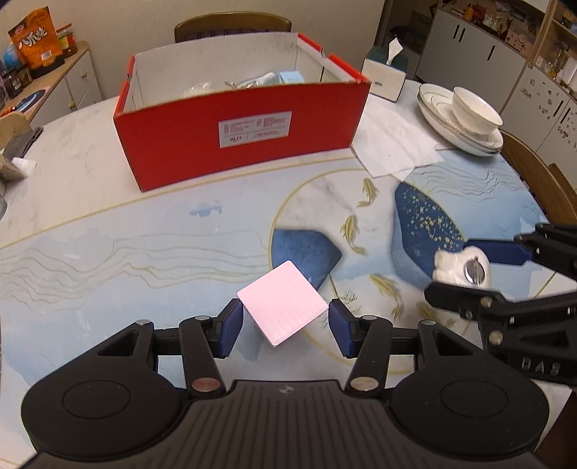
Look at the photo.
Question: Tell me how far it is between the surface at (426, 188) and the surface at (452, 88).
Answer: 226.5 cm

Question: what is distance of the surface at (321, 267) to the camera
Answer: 25.8 cm

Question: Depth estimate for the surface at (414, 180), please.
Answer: 34.2 cm

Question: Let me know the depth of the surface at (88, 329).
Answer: 19.7 cm

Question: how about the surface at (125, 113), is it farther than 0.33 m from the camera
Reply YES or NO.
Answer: NO

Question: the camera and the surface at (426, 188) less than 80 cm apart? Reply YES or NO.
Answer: YES

